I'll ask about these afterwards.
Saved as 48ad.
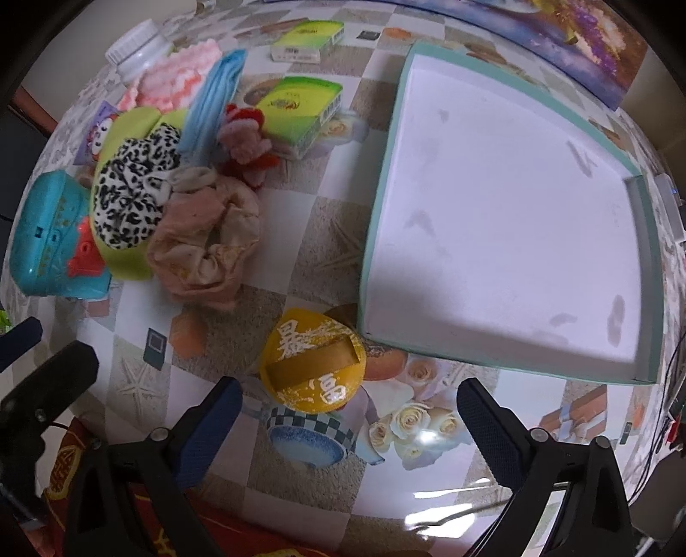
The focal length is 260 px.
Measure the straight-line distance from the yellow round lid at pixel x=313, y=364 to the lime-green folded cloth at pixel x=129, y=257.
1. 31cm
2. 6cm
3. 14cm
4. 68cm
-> 3
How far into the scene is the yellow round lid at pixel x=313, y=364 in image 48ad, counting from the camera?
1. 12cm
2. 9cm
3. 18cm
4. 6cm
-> 1
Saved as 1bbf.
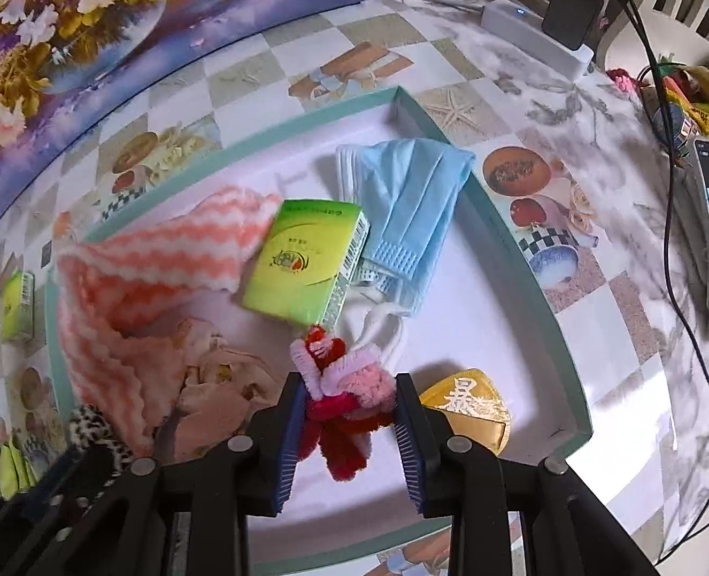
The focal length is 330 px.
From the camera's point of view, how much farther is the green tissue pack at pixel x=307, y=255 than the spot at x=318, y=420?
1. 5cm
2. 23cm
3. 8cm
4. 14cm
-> 1
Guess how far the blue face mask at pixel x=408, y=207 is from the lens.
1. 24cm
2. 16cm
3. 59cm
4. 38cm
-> 2
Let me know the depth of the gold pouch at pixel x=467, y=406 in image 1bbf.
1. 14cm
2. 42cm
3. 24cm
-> 1
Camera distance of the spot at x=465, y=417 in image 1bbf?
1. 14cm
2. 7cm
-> 1
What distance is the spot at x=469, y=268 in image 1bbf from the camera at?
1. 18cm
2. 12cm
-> 1
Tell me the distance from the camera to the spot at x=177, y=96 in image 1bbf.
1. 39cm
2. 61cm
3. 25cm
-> 3
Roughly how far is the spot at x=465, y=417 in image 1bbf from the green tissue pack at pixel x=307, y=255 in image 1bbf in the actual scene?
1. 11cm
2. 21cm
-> 1
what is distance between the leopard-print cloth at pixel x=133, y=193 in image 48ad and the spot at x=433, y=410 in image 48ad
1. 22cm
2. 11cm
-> 1
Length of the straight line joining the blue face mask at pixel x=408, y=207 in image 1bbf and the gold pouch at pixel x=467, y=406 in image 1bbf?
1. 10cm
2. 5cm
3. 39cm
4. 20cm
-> 1
